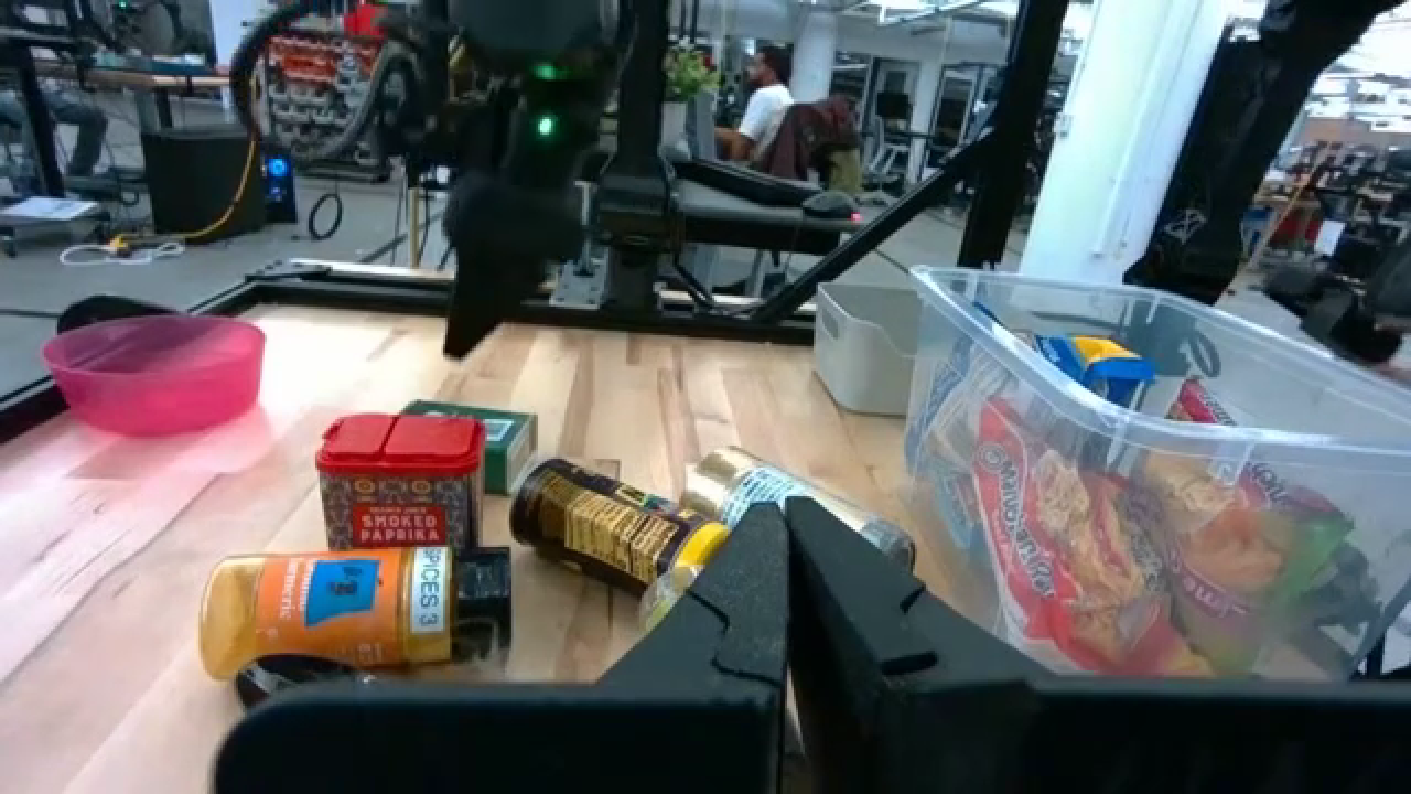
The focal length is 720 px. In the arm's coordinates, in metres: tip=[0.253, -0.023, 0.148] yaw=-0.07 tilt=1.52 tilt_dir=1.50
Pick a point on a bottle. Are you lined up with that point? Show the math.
Bottle: pixel (375, 607)
Going straight down, the gripper lands: below the image
Offset right in the image ≈ -0.126 m
Offset up in the image ≈ 0.126 m
Image right, in the arm's axes = (cos(yaw), sin(yaw)) = (cos(-0.07), sin(-0.07)) = (0.998, -0.070)
Image up, in the arm's axes = (-sin(yaw), cos(yaw)) = (0.070, 0.998)
Move = offset right × image right + offset up × image up = -0.126 × (0.998, -0.070) + 0.126 × (0.070, 0.998) = (-0.117, 0.135) m
Target = tip + move = (0.253, -0.023) + (-0.117, 0.135) = (0.136, 0.112) m
Length of the move = √((-0.117)² + 0.135²) = 0.179 m
Lined up (within 0.02 m)? 0.179 ≥ 0.02, so no
